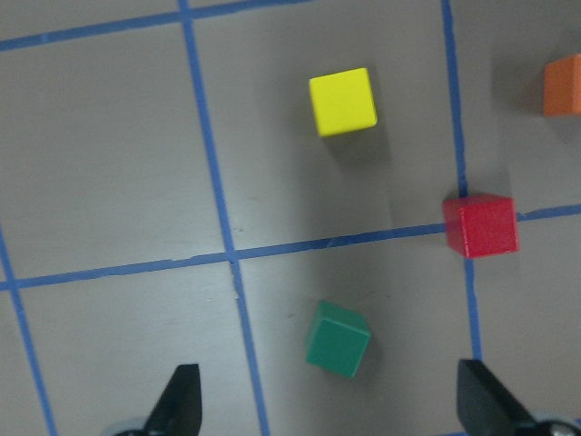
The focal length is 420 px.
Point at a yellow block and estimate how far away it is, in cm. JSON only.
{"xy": [341, 97], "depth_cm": 36.2}
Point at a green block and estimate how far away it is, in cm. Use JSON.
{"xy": [339, 335], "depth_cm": 39.4}
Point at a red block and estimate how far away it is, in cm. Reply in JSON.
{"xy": [481, 222], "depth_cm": 37.7}
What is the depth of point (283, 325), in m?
0.447
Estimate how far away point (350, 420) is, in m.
0.463
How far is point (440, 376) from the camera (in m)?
0.453
